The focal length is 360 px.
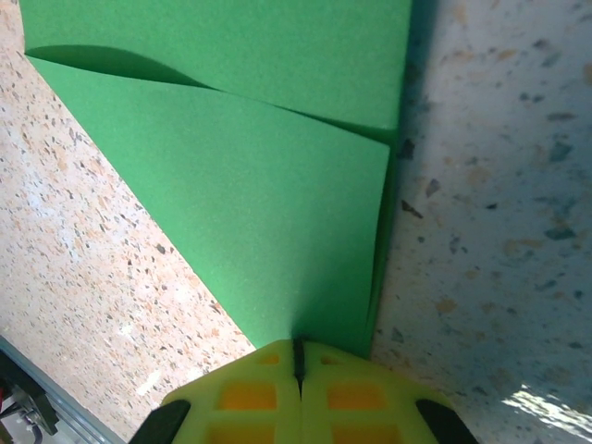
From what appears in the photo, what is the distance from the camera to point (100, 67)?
0.274ft

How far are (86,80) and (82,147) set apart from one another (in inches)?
1.06

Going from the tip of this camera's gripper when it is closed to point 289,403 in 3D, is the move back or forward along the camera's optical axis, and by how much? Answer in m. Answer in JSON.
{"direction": "back", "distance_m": 0.031}

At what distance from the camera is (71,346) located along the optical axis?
0.211 m

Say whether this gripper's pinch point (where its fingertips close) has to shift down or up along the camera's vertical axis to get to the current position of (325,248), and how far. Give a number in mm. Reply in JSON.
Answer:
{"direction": "up", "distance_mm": 30}

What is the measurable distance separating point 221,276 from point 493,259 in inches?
2.55

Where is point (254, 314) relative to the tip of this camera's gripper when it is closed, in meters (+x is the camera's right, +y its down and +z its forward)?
(-0.013, -0.011, 0.002)

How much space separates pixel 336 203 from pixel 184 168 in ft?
0.127

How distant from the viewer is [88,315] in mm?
172

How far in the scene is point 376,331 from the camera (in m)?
0.077

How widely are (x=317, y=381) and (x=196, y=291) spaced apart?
54mm

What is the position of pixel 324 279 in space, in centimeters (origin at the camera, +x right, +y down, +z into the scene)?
(0.6, 1.1, 7.6)

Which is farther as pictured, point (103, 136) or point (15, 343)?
point (15, 343)

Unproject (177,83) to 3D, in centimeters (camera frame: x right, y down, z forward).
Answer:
(-2.4, -2.9, 7.3)

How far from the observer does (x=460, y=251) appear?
59 millimetres

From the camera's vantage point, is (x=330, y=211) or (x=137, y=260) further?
(x=137, y=260)

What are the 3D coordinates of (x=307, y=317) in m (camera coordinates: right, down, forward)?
(0.002, 0.021, 0.084)

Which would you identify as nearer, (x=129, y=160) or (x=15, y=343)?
(x=129, y=160)

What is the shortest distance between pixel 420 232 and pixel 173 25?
0.059 meters

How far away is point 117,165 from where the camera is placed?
0.325ft

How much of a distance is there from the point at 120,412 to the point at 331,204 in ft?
0.723

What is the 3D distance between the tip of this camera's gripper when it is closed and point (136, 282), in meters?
0.070

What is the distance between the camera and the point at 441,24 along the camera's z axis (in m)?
0.047

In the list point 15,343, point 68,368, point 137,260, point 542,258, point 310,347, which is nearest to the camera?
point 542,258

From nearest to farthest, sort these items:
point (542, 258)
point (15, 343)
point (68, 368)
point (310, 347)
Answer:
point (542, 258) → point (310, 347) → point (68, 368) → point (15, 343)

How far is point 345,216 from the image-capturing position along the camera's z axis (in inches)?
2.59

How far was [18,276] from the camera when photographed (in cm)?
20.7
